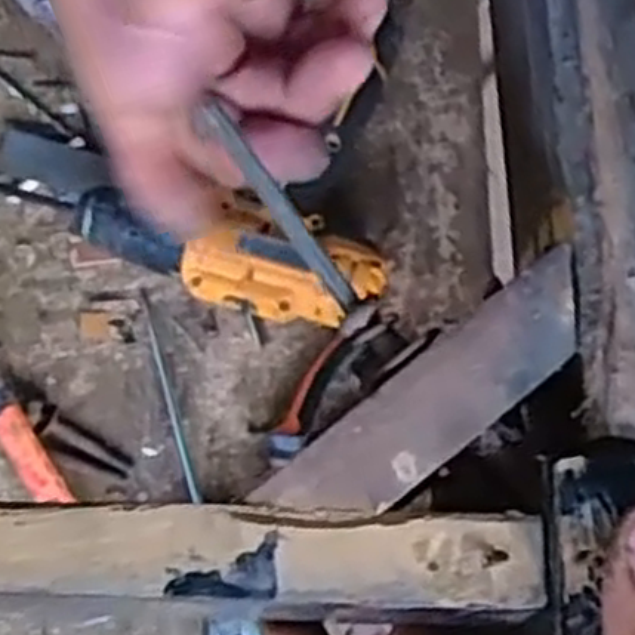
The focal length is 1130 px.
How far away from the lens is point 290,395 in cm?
68.0

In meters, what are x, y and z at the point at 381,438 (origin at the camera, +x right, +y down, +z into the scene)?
(0.014, 0.027, 0.255)

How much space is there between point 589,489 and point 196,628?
0.441 m

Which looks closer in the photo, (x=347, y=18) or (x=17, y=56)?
(x=347, y=18)

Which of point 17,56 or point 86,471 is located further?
point 17,56

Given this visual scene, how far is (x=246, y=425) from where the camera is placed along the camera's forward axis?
0.678 metres

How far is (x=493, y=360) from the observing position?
10.21 inches

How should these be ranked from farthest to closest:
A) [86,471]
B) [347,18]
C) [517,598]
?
1. [86,471]
2. [347,18]
3. [517,598]

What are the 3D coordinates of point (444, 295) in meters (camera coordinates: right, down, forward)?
(0.078, -0.013, 0.702)

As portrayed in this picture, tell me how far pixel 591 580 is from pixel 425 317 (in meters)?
0.460

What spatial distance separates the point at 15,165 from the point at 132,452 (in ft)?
0.651

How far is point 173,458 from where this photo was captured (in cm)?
67.3

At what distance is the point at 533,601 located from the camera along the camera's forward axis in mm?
244

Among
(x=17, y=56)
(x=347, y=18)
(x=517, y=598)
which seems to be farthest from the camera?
(x=17, y=56)

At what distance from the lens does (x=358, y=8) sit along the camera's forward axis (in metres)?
0.301

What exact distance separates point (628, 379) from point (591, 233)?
0.036 meters

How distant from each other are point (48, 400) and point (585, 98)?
1.548 ft

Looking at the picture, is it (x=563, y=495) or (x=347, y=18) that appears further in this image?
(x=347, y=18)

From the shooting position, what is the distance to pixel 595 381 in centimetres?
25.5

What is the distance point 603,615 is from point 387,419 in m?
0.061

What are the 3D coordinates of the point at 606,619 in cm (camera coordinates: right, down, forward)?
(5.9, 6.2, 23.3)

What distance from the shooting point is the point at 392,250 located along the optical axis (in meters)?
0.709

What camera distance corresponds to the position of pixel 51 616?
2.100ft
